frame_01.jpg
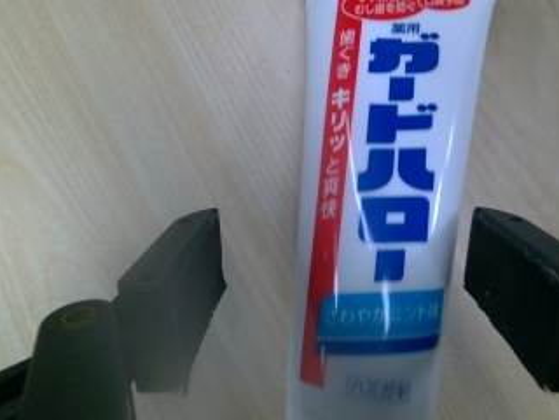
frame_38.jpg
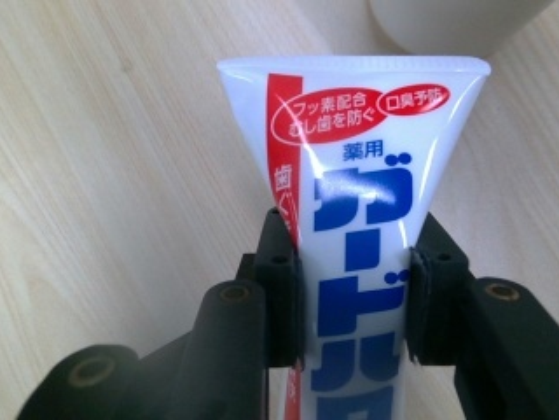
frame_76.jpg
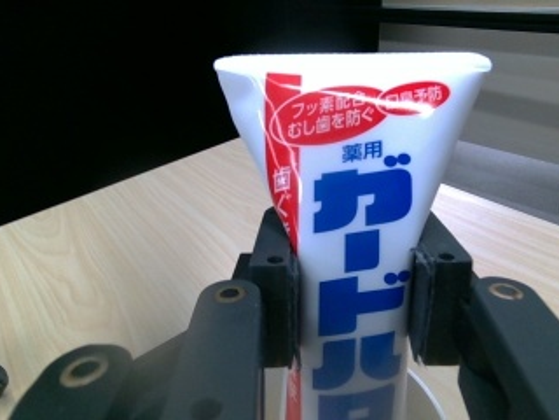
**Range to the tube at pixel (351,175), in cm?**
7.5 centimeters

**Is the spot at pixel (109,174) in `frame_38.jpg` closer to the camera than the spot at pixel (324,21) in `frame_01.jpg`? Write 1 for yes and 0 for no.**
0

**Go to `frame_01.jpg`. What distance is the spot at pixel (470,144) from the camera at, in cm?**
12.3 centimeters

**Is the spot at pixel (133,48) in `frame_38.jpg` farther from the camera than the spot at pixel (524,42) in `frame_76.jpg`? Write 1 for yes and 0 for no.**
0

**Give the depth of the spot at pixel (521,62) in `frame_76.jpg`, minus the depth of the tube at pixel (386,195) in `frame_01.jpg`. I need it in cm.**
105.6 centimeters

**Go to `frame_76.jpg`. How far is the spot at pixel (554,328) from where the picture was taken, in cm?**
5.7 centimeters

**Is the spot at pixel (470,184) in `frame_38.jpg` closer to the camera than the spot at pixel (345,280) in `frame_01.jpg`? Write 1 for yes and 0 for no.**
0

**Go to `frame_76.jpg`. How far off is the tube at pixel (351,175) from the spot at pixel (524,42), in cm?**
138.1 centimeters

